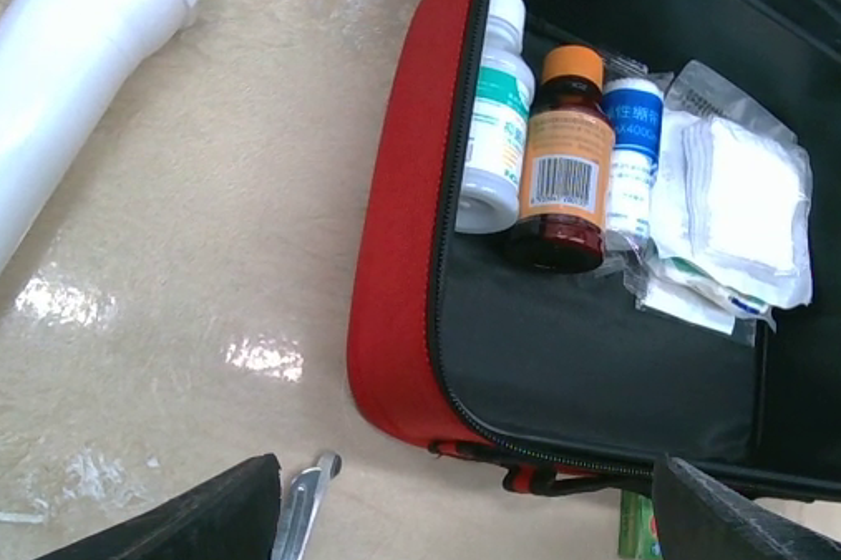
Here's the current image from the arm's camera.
Operator: how far do the fingers have to go forward to get to the white bottle at (486, 211)
Answer in millimetres. No need to be exact.
Robot: 143 mm.
Operator: how far do the fingers have to go forward to get to the white microphone
Answer in millimetres. No need to be exact.
Robot: 131 mm.
Operator: how far do the fingers have to go forward to get to the green packet at (639, 537)
Answer in millimetres. No need to be exact.
Robot: 66 mm.
Operator: how far do the fingers have to go forward to get to the bag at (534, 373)
Answer in millimetres. No need to be exact.
Robot: 119 mm.
Operator: Is the green packet at (639, 537) right of the gripper or left of it?
Robot: Right.
Operator: To center the gripper on the bag, go left or right?
Robot: Right.
